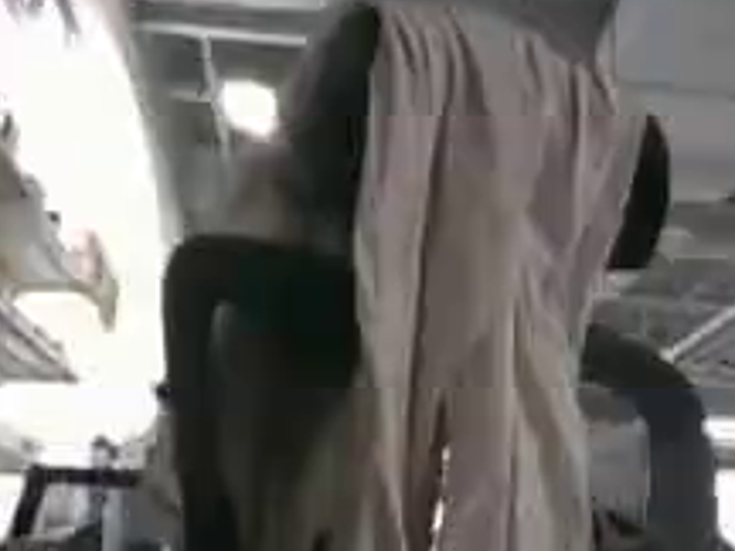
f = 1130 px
Q1. Who's closer to the camera, the surface at column 389, row 535 or the surface at column 318, row 232? Reply in plain English.
A1. The closer one is the surface at column 389, row 535.

Q2. Can you measure the surface at column 501, row 192 to the surface at column 277, row 382, in mm? Reply in plain English.
A2. Approximately 136 mm.

Q3. Determine whether the surface at column 559, row 79 is positioned at a distance of less than 400 mm from the camera. True or false?
A3. false

Q4. what depth is the surface at column 287, row 399 at
Report lengths in mm. Reply in plain English.
A4. About 523 mm.

Q5. Where along the depth axis is the surface at column 277, row 382, counting from the camera, in mm? Reply in plain English.
A5. Approximately 524 mm.

Q6. Depth to the surface at column 450, row 426, please. Report lengths in mm. Reply in plain English.
A6. I'd say 489 mm.

